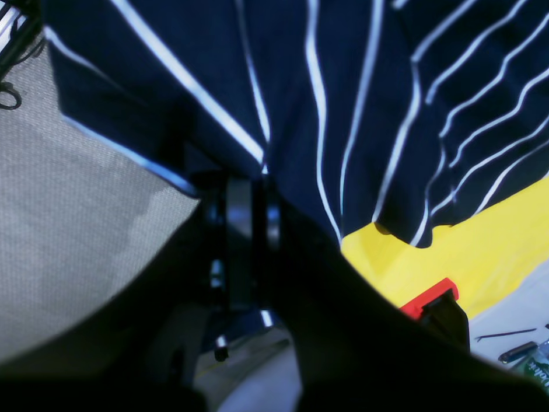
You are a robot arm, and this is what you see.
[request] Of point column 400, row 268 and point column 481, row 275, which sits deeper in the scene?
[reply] point column 481, row 275
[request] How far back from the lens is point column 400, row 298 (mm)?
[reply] 268 mm
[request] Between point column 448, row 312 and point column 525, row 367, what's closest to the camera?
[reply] point column 448, row 312
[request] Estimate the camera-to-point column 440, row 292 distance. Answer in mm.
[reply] 278 mm
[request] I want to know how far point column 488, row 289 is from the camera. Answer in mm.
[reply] 306 mm
